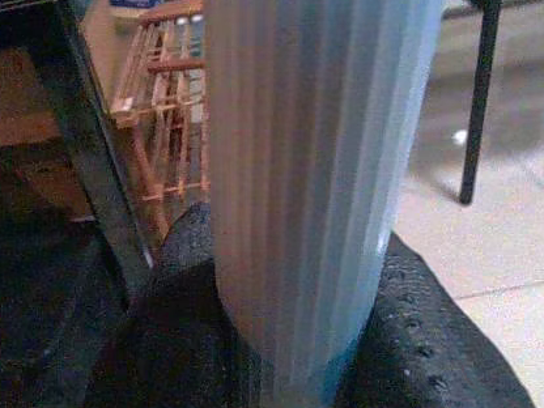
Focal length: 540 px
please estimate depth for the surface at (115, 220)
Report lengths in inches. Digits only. 40
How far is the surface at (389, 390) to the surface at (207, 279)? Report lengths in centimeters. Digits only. 3
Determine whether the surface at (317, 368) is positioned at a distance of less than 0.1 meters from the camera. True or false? true
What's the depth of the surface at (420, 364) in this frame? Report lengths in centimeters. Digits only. 6
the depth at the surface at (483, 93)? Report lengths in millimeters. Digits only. 1136
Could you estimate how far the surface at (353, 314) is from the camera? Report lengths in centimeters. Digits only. 7
